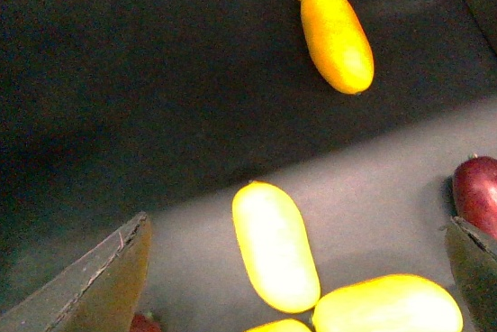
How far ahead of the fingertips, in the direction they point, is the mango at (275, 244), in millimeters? 139 millimeters
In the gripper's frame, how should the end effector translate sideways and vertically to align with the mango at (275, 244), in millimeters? left: 3 millimeters, down: 147 millimeters
